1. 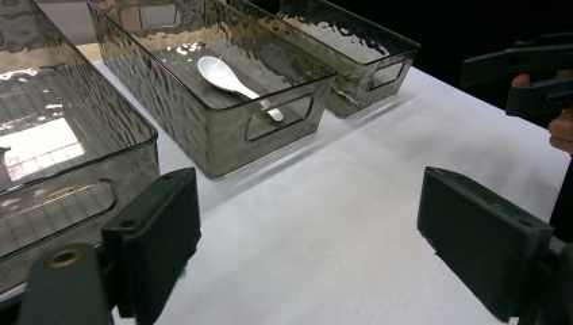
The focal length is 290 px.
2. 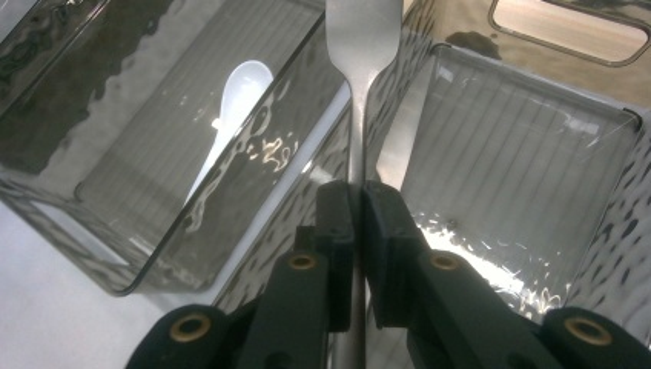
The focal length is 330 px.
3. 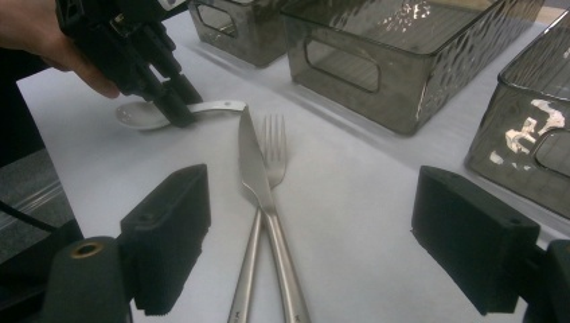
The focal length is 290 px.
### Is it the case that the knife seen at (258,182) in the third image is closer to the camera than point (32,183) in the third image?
yep

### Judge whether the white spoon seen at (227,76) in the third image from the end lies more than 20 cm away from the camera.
yep

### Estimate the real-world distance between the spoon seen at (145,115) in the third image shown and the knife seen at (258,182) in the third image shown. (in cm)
Roughly 15.8 cm.

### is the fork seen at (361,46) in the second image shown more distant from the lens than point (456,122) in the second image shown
nope

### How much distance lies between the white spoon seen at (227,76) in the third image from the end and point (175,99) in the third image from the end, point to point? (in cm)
It comes to 13.3 cm.

